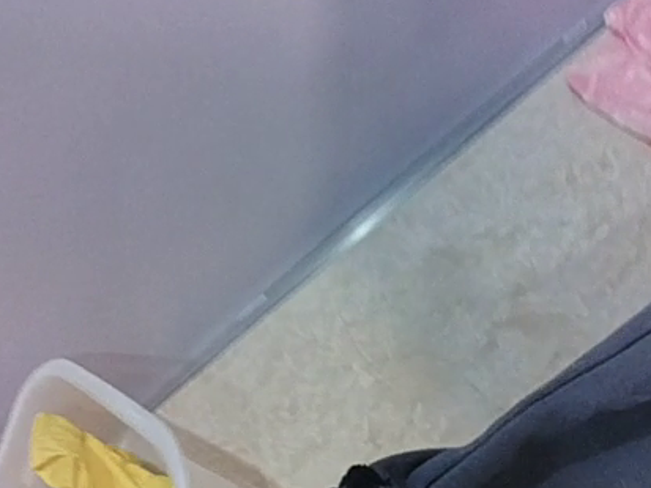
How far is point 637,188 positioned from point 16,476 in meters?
0.713

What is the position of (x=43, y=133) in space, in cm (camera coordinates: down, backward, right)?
(-9.7, -42.5, -25.1)

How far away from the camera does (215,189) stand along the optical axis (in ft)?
1.725

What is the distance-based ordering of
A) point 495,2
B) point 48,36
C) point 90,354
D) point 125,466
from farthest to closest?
point 90,354 > point 495,2 > point 125,466 > point 48,36

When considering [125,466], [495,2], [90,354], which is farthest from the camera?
[90,354]

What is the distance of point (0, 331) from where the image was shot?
512mm

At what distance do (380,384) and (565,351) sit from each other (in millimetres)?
166

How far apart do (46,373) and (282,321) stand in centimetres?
26.8

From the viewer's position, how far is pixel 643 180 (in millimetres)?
422

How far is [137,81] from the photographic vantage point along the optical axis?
435 mm

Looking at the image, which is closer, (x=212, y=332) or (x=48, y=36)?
(x=48, y=36)

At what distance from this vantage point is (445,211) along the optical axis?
1.752 ft

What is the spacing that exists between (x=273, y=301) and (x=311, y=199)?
12.4 cm

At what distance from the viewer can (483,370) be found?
0.422 metres

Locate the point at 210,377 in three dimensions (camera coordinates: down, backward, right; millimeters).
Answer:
(152, -593, -133)

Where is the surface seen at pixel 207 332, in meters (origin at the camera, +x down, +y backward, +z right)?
(0.106, -0.622, -0.141)

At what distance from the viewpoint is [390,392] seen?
1.508ft

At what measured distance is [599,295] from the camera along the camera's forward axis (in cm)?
39.6

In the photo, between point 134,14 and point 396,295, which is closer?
point 134,14

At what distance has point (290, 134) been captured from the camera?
523mm

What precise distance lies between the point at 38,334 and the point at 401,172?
1.470ft

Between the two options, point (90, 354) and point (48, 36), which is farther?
point (90, 354)

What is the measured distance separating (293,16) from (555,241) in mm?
311
